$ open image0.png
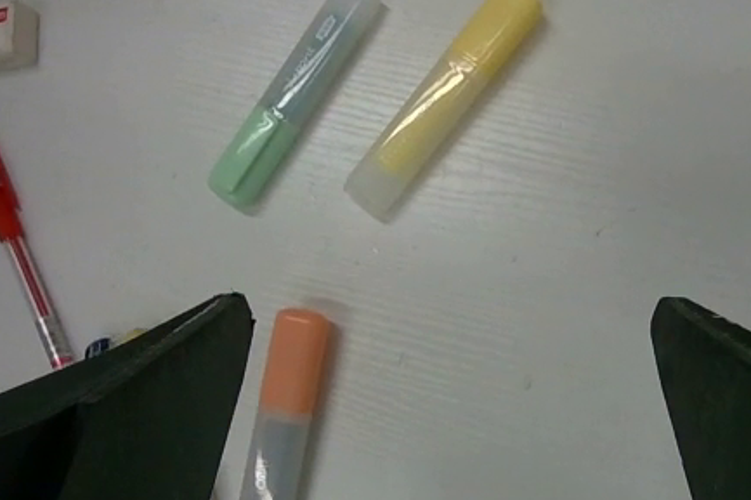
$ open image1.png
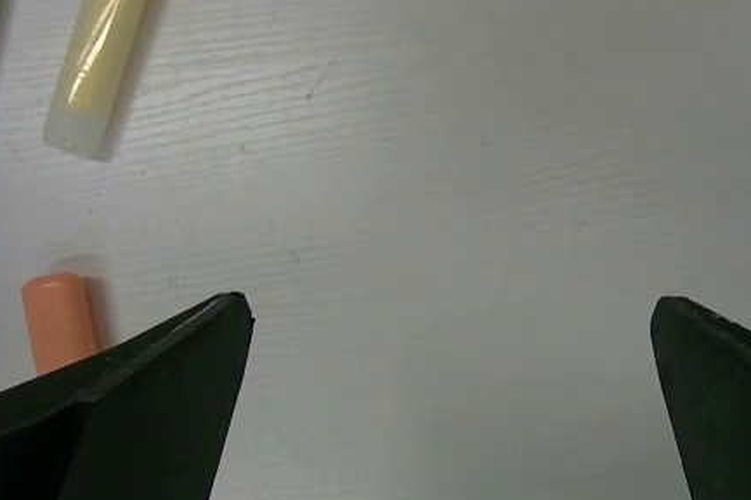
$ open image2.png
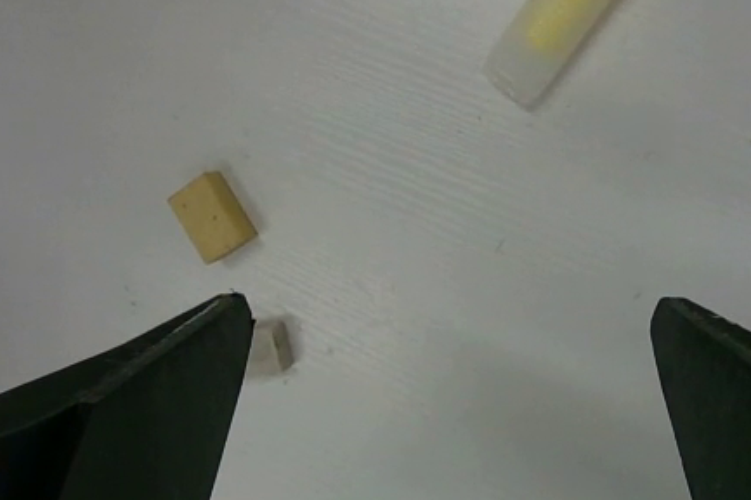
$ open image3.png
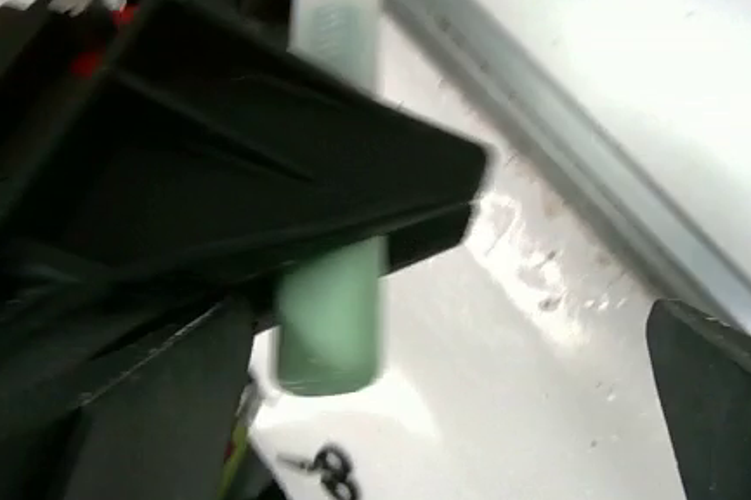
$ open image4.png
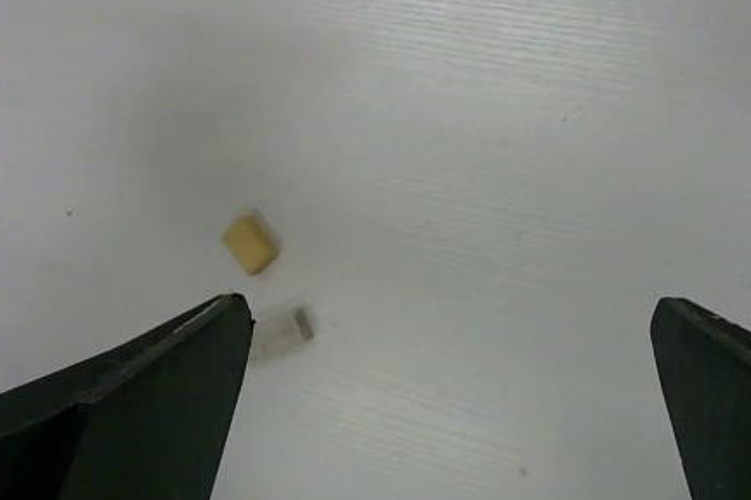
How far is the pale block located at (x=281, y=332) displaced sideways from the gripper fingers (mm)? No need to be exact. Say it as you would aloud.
One hundred two millimetres to the left
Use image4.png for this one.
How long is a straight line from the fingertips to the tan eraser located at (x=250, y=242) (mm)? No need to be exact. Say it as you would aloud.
Three hundred two millimetres
